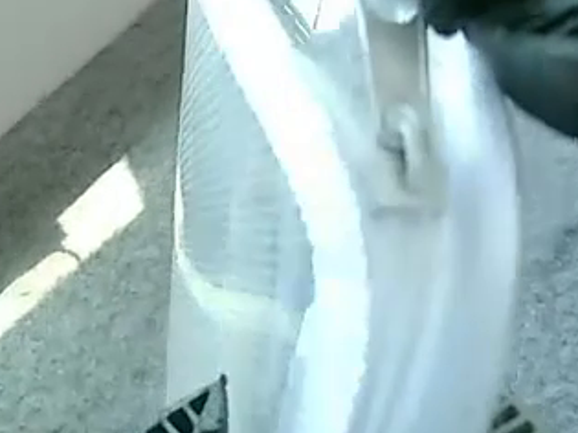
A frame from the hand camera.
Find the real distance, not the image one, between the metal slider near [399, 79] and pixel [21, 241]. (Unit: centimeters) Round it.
35 cm
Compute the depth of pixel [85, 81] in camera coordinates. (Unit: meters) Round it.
0.50 m
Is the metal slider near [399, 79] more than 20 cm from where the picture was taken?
no
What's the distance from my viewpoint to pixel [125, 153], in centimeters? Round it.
44 cm
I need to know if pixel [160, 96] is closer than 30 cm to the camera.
no
